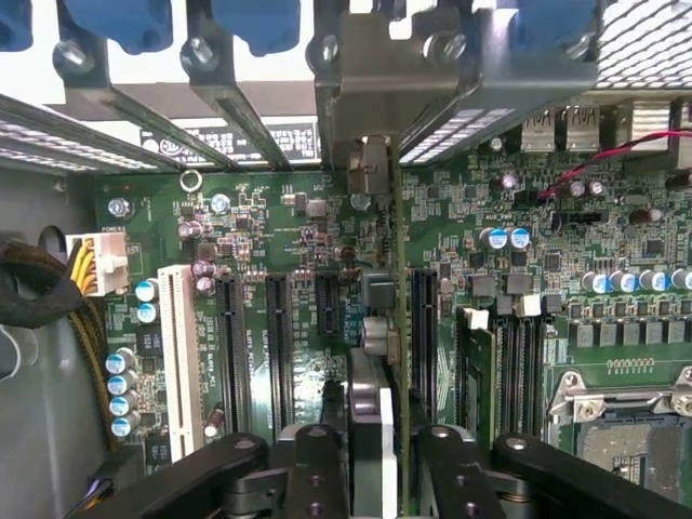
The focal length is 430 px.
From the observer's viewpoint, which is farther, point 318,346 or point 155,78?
point 318,346

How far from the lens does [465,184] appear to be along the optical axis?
0.180m

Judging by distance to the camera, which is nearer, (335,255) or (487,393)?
(487,393)

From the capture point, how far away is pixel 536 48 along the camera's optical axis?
65 mm

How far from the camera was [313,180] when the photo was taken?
0.177 meters

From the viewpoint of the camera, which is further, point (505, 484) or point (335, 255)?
point (335, 255)

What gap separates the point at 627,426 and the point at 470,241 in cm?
11.2

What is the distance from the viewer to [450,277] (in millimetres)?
183

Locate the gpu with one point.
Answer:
[372, 323]

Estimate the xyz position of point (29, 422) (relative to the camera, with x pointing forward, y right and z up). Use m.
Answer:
(0.144, -0.108, -0.054)

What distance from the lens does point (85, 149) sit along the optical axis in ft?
0.392

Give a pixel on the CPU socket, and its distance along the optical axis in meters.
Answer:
(628, 422), 0.190 meters

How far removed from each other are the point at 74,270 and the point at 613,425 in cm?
23.1

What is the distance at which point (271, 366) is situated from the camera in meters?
0.183

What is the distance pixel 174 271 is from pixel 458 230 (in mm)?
117

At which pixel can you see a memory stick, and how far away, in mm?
(481,368), 164 mm

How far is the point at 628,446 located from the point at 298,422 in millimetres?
150

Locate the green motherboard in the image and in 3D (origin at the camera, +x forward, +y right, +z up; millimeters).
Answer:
[270,228], at (178, -31, 15)

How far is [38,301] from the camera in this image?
126 millimetres

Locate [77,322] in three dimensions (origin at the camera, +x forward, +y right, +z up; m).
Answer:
(0.166, -0.105, -0.023)

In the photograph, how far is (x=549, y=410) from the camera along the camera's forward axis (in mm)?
190
